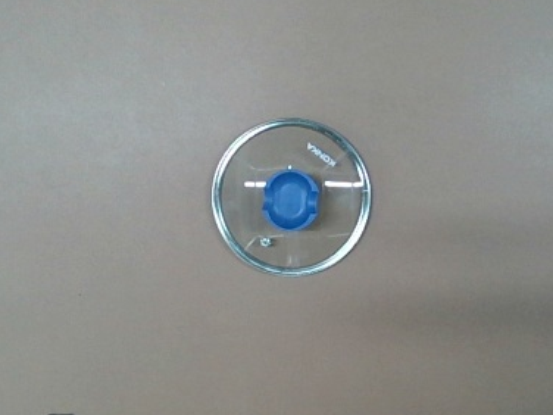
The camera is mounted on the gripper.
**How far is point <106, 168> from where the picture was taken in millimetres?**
about 638 millimetres

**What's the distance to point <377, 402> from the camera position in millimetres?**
about 640 millimetres

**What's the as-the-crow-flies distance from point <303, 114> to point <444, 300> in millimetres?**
about 259 millimetres

